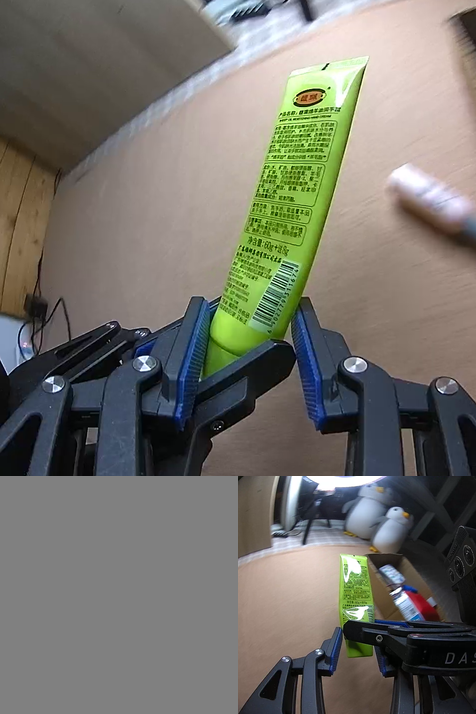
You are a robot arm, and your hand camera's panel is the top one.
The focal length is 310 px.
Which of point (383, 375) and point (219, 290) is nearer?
point (383, 375)

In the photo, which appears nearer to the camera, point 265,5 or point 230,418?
point 230,418

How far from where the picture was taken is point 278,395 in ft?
0.655

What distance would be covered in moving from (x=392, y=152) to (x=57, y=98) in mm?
569

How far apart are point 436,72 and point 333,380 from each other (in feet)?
0.758

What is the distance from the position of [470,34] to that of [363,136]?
11.5cm

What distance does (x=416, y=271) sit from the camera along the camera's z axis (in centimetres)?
16.3

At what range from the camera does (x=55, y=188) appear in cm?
70.5

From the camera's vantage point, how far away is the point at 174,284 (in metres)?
0.301

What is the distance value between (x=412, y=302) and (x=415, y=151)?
101 millimetres

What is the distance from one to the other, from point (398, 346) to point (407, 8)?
0.968ft

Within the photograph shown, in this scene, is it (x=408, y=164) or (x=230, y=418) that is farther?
(x=408, y=164)

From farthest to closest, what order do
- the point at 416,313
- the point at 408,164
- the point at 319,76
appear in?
the point at 408,164 → the point at 416,313 → the point at 319,76

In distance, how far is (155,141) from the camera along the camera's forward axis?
413 millimetres

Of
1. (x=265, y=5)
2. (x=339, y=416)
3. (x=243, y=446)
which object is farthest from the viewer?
(x=265, y=5)

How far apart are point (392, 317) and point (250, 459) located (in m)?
0.154

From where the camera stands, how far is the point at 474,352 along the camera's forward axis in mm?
127

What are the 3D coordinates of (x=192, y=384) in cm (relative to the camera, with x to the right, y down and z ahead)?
(-1.4, 4.5, 8.6)

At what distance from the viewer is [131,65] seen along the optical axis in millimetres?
400

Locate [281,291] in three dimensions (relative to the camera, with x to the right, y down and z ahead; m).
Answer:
(0.015, 0.019, 0.107)

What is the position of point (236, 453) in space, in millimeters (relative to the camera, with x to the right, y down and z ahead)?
(-2, 174, 205)

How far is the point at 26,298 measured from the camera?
1.768 feet

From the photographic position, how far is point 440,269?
153mm
